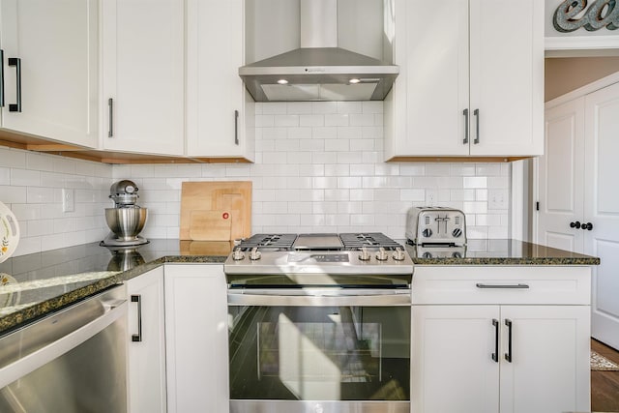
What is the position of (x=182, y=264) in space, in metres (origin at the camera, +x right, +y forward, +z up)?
(-0.61, 1.68, -0.28)

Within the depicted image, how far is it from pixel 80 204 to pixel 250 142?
1036mm

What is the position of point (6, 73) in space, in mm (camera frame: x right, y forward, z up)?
(-994, 1151, 434)

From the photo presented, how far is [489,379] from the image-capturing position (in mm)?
1635

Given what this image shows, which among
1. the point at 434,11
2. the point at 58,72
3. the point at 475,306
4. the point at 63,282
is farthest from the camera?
the point at 434,11

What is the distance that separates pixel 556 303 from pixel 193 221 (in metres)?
2.03

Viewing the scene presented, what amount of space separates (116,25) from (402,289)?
184 cm

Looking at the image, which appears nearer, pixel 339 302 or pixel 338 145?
pixel 339 302

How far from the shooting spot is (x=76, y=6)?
148 cm

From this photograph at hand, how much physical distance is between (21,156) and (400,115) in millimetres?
1894

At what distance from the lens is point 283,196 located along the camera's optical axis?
2.32 meters

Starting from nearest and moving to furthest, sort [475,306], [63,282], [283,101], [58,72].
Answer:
[63,282], [58,72], [475,306], [283,101]

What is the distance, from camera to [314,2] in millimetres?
2086

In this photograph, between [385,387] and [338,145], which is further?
[338,145]

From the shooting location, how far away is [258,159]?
232 cm

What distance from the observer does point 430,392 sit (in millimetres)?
1649

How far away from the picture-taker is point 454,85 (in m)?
1.93

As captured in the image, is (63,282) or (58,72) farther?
(58,72)

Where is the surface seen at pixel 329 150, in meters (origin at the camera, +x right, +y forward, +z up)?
(0.13, 2.30, 0.37)

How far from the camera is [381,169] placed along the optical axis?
2.30m

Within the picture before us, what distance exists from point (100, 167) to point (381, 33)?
1.95 meters

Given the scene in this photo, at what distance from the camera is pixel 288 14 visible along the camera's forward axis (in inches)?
86.7

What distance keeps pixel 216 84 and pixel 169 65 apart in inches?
9.9
